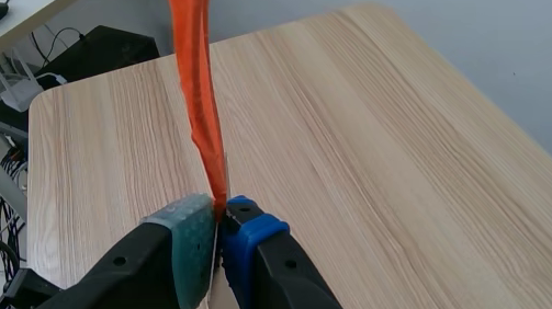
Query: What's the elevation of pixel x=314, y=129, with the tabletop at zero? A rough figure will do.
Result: about 0 inches
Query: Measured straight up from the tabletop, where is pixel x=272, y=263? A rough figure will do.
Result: about 12 inches
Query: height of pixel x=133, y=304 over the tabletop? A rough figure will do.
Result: about 12 inches
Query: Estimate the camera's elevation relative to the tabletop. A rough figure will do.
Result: about 15 inches
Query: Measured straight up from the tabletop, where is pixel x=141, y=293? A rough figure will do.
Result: about 12 inches
